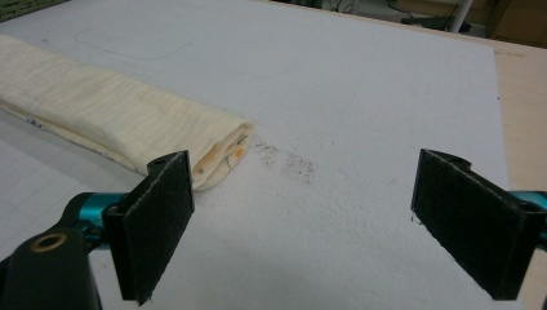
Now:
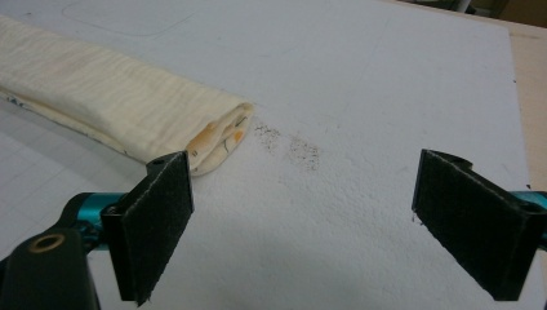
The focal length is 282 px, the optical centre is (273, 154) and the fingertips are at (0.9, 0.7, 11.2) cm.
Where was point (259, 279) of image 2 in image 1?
[258, 284]
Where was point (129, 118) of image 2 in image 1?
[142, 140]
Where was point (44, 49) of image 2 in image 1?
[61, 74]
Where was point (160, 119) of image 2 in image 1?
[170, 141]
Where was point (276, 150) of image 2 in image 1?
[274, 165]
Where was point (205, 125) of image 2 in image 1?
[211, 147]
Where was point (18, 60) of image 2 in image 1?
[38, 83]
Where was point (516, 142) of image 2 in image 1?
[500, 155]
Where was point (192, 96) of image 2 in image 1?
[198, 118]
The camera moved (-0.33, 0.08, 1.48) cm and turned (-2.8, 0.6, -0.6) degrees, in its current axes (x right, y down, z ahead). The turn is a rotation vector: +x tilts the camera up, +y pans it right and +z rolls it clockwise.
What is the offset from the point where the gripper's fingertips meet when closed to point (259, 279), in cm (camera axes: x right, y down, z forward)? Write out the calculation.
Match in image 1: (258, 284)
Lens distortion: small
With the camera's turn undone = (258, 284) rotated by (2.8, -0.6, 0.6) degrees = (254, 268)
Shift in y = 268 - 279 = -11 px
Pixels from centre = 268 - 154 = 114 px
Depth = (focal length · move down - pixels from centre · move ahead) / shift = (282 · 0.08 - 114 · 1.48) / (-11) = (22.56 - 168.72) / (-11) = -146.16 / (-11) = 13.3 cm
Right of the camera = (x - centre x) · depth / focal length = (259 - 273) · 13.3 / 282 = -0.7 cm
Down from the camera = (y - centre y) · depth / focal length = (279 - 154) · 13.3 / 282 = 5.9 cm
Offset = (right, down, depth) - fingertips = (-0.7, 5.9, 13.3) - (0.9, 0.7, 11.2) = (-1.6, 5.2, 2.1) cm
If I closed now, would that point be between the fingertips? no
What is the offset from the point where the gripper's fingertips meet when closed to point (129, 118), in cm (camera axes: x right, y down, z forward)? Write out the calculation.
Match in image 1: (142, 140)
Lens distortion: small
With the camera's turn undone = (142, 140) rotated by (2.8, -0.6, 0.6) degrees = (138, 125)
Shift in x = 138 - 129 = 9 px, too small to triangulate
Depth by eye ≈ 16.5 cm
Right of the camera = (x - centre x) · depth / focal length = (129 - 273) · 16.5 / 282 = -8.4 cm
Down from the camera = (y - centre y) · depth / focal length = (118 - 154) · 16.5 / 282 = -2.1 cm
Offset = (right, down, depth) - fingertips = (-8.4, -2.1, 16.5) - (0.9, 0.7, 11.2) = (-9.3, -2.8, 5.3) cm
If I closed now, would that point be between the fingertips? no
